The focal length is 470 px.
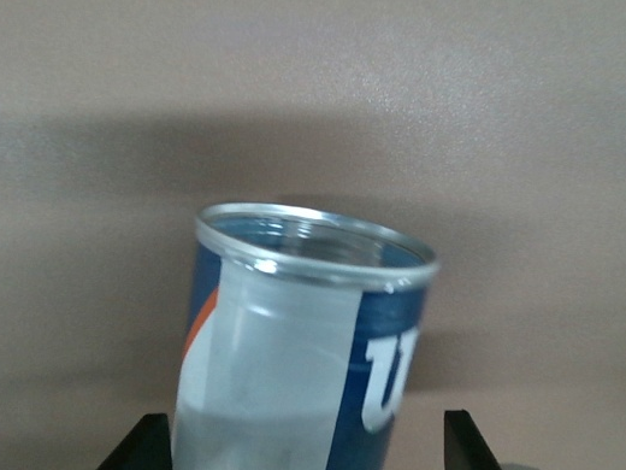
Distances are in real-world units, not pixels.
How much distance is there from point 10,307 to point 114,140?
0.082m

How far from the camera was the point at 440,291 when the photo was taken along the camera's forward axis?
0.189 m

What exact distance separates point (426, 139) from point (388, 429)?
4.17 inches

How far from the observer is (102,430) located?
0.204m

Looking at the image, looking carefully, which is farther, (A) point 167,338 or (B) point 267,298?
(A) point 167,338

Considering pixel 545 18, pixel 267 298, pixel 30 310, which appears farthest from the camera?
pixel 30 310

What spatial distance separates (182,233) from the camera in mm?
184

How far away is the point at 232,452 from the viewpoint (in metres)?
0.131

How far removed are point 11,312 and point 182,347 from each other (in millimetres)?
69

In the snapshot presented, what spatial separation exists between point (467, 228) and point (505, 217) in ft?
0.051

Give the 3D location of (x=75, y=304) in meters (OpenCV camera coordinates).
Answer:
(-0.096, 0.028, 0.191)

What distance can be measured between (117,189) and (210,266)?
0.068 m

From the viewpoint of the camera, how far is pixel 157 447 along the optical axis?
139 millimetres

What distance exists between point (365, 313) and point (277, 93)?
0.291ft

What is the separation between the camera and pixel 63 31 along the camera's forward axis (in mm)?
169

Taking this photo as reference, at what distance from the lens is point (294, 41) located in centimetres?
16.9

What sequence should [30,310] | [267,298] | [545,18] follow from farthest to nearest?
[30,310] > [545,18] > [267,298]

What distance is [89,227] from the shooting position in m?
0.184

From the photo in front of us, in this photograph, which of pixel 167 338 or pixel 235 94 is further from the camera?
pixel 167 338

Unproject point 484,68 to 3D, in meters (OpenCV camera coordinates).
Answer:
(0.063, -0.061, 0.169)

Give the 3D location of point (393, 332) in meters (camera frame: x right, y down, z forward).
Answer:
(0.025, 0.030, 0.141)

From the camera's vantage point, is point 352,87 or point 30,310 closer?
point 352,87

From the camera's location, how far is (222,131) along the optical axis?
0.176m
